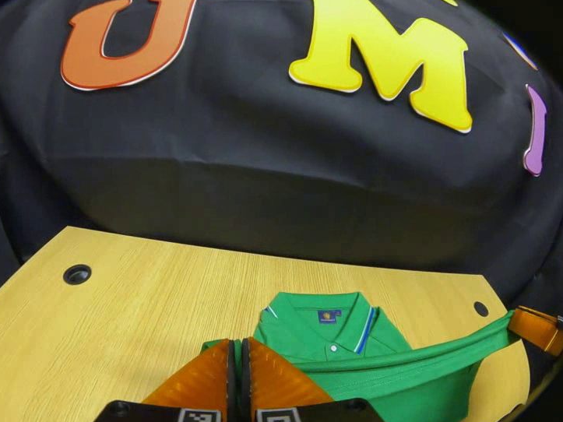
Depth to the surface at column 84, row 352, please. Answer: The depth is 17.6cm.
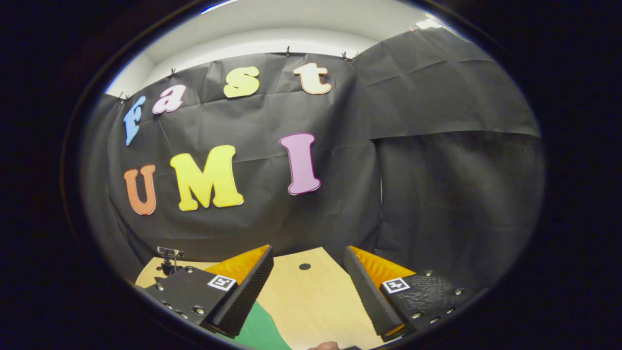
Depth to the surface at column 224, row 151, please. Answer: The depth is 61.5cm.
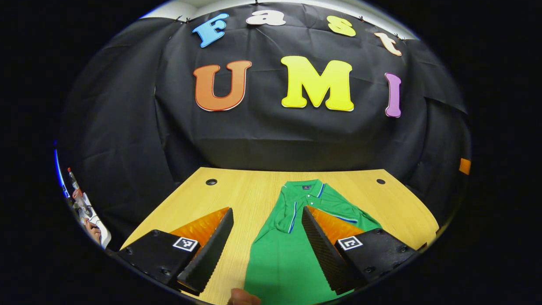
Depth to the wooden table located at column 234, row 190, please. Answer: The depth is 51.6cm.
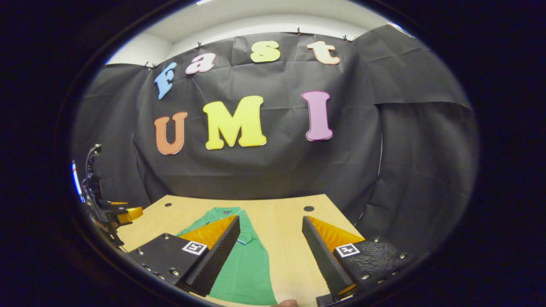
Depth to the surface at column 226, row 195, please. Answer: The depth is 75.0cm.
